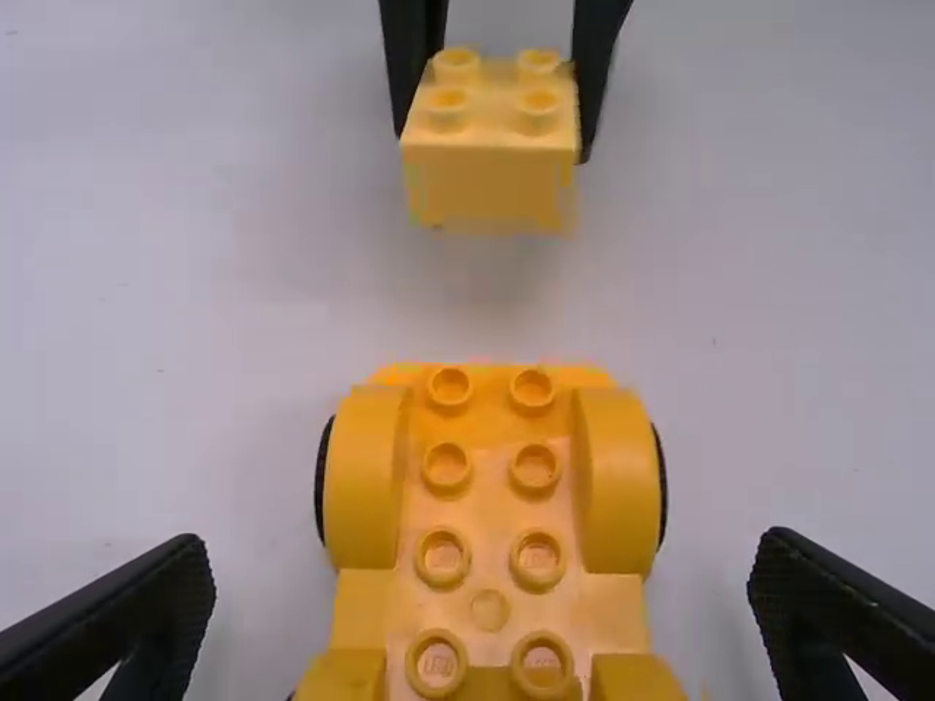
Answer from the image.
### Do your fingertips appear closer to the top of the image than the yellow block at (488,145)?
no

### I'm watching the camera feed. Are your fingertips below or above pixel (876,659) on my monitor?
above

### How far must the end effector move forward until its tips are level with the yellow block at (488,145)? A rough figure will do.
3cm

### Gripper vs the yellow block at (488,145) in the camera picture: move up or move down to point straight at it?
up

